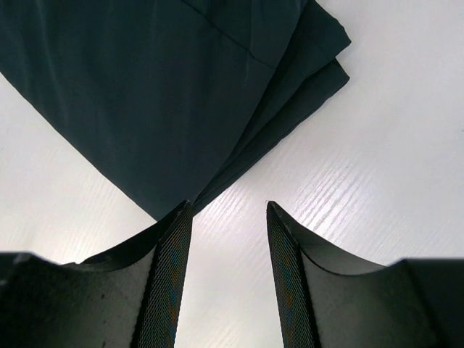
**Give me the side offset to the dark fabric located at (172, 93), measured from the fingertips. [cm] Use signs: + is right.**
-4.7

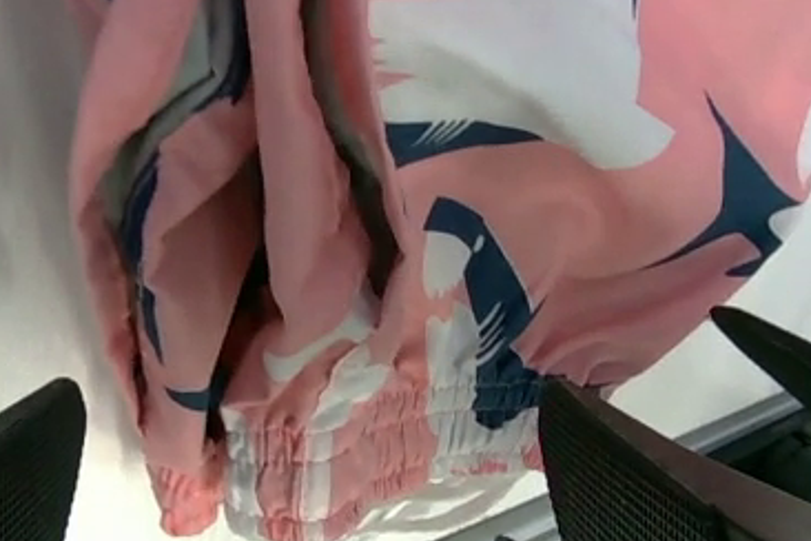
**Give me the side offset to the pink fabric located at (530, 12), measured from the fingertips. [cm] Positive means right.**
4.3

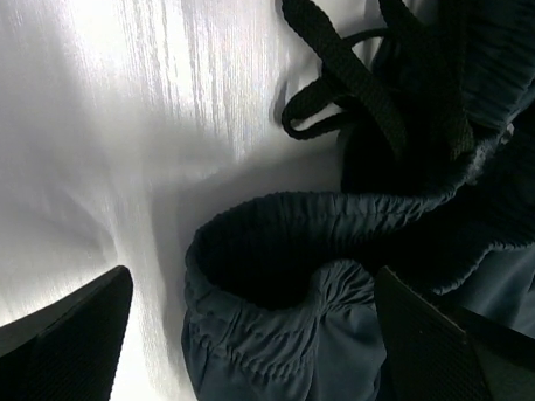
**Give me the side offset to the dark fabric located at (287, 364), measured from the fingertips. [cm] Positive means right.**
1.2

